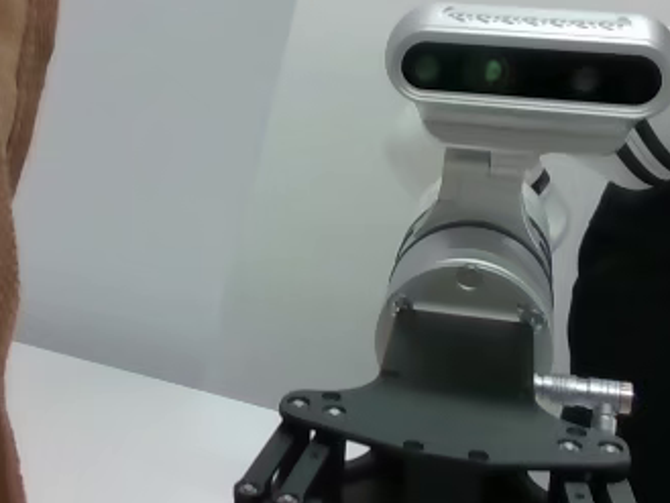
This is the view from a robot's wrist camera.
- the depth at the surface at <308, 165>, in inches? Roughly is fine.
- 66 in
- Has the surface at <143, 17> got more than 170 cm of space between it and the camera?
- no
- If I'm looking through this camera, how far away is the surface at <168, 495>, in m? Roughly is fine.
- 0.56 m
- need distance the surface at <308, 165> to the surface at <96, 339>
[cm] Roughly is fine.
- 89 cm
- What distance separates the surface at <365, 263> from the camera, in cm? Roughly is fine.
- 169 cm
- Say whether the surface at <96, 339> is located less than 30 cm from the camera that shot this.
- no
